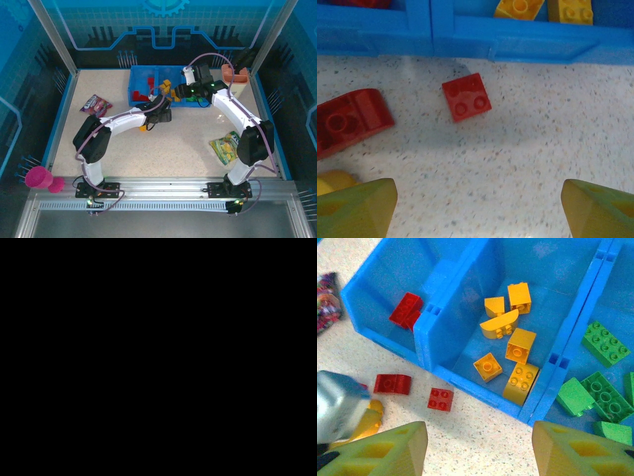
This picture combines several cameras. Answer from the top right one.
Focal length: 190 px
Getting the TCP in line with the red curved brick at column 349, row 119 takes 9.2 centimeters left and 1.1 centimeters up.
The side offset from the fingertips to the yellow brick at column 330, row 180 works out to 9.8 centimeters left.
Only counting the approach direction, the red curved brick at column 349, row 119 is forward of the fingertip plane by 5.1 centimeters.
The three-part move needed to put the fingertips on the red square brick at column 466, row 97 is 1.0 centimeters left, 1.9 centimeters up and 7.5 centimeters forward.
